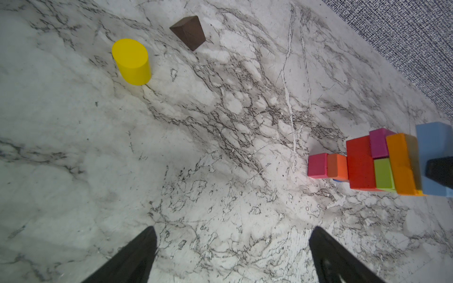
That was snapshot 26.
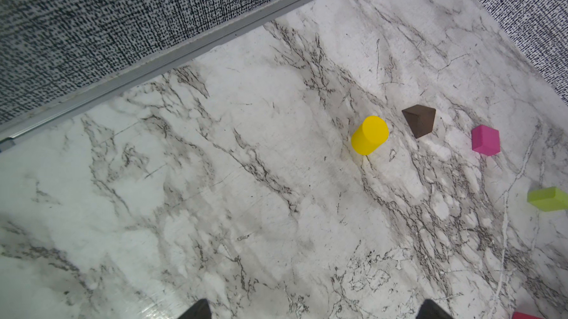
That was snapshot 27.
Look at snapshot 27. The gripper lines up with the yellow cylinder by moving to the right.
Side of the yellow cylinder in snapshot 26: left.
